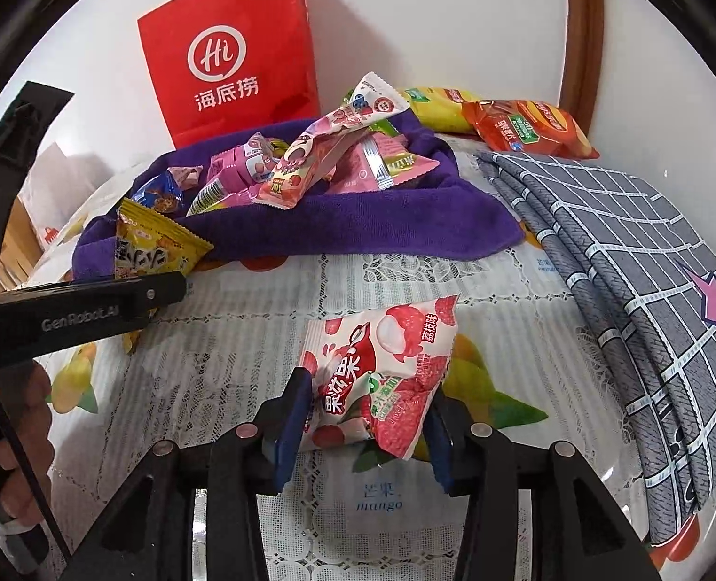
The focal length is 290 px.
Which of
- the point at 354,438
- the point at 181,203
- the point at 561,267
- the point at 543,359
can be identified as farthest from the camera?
the point at 181,203

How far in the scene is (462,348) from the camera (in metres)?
0.130

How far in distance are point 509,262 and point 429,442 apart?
130mm

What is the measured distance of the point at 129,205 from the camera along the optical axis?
0.129 m

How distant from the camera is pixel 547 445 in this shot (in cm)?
9.2

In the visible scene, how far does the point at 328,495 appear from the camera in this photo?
89 millimetres

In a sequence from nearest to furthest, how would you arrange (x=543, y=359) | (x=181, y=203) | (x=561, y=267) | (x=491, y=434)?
(x=491, y=434) < (x=543, y=359) < (x=561, y=267) < (x=181, y=203)

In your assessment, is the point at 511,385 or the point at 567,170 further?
the point at 567,170

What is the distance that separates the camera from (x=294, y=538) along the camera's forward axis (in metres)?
0.077

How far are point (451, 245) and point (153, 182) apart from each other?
0.818 ft

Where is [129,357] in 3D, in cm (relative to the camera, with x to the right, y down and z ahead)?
(-14.4, 4.0, 13.7)

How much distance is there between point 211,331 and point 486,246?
6.79 inches

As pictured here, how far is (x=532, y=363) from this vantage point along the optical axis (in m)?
0.121

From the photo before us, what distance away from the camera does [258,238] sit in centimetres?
17.3

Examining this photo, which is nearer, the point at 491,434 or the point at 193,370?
the point at 491,434

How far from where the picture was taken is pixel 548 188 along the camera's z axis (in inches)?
6.70

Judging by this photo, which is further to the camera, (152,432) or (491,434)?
(152,432)

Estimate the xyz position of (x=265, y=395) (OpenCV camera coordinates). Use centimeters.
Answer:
(-4.2, 4.7, 12.1)

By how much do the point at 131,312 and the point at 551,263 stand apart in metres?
0.240

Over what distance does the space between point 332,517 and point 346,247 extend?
0.473 ft

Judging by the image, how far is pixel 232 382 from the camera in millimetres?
126

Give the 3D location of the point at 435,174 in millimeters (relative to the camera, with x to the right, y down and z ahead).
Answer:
(46, -71, 162)
